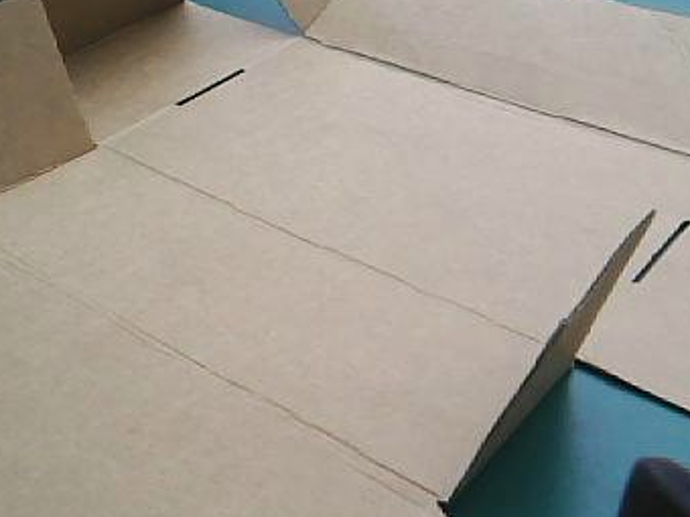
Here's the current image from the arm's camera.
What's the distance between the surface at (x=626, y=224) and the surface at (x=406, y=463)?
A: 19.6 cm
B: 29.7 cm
A

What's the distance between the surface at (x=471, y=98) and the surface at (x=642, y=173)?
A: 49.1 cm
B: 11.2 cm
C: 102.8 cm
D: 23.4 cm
B

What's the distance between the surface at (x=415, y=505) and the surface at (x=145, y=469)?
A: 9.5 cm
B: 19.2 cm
A

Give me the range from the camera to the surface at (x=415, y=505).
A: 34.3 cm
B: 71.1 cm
A

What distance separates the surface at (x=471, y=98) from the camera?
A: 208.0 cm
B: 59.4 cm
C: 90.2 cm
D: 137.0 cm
B

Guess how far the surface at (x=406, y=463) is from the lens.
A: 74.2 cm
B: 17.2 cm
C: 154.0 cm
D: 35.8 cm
D

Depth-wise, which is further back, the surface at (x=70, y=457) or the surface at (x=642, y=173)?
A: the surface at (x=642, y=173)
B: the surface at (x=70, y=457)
A

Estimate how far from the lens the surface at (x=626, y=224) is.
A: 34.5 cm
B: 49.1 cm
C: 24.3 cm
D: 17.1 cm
B

